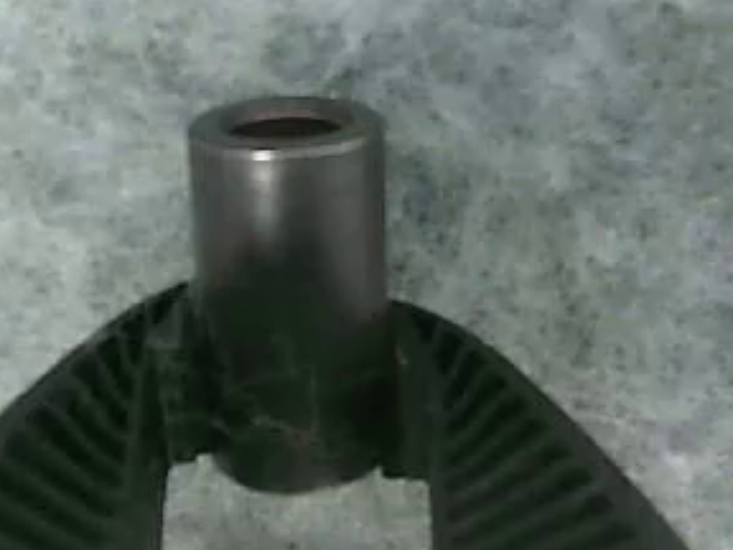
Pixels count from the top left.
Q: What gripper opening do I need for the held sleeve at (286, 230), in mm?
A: About 19 mm.
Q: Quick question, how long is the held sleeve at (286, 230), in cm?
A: About 4 cm.
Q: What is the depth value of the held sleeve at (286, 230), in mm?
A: About 104 mm.
